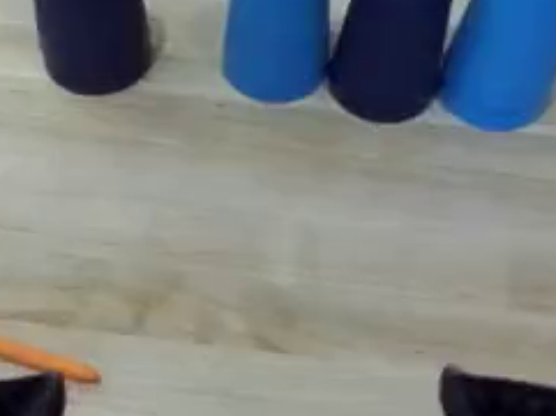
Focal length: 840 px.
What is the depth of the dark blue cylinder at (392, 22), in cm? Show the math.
Physical size ≈ 6.0 cm
Edge pixels: (350, 9), (445, 39)
Size in pixels = √((445 − 350)² + (39 − 9)²) = 100 px
Depth = focal length × physical size ÷ size in pixels = 840 × 6.0 ÷ 100 = 50.4 cm
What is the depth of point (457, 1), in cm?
61.7
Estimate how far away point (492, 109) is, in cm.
55.1
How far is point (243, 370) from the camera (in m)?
0.477
